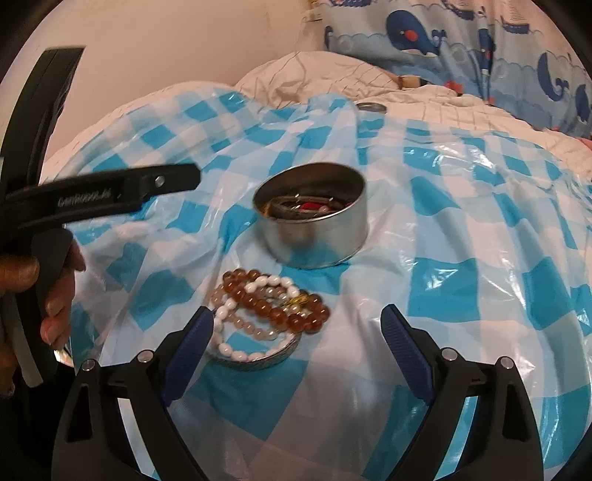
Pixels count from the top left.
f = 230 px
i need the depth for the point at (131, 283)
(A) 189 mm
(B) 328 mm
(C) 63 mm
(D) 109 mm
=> (A) 189 mm
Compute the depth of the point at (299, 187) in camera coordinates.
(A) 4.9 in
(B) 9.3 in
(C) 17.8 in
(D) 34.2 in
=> (B) 9.3 in
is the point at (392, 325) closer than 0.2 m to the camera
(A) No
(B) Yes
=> (B) Yes
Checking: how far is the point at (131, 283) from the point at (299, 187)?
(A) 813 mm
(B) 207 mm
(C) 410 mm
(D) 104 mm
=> (B) 207 mm
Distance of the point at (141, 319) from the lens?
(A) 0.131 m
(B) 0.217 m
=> (A) 0.131 m
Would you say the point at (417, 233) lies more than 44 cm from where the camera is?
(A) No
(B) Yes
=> (A) No
